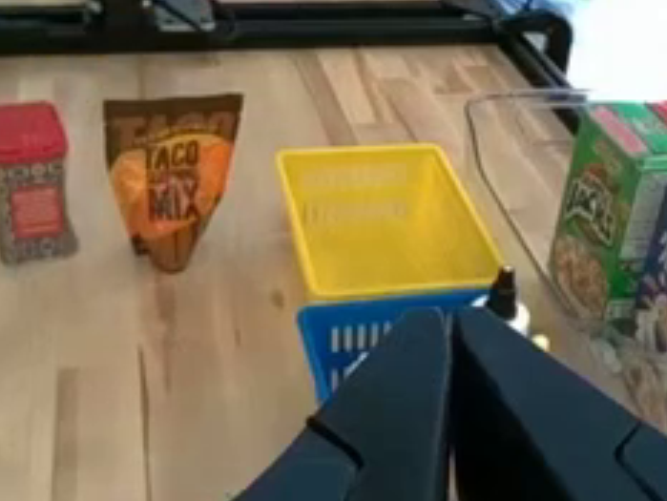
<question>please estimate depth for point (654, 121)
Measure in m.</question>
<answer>0.521m.</answer>
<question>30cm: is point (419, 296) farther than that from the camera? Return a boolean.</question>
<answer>True</answer>
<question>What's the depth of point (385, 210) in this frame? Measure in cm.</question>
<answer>63.1cm.</answer>
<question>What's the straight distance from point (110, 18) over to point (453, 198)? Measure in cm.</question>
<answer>40.6cm.</answer>
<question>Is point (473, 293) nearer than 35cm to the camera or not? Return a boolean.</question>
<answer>False</answer>
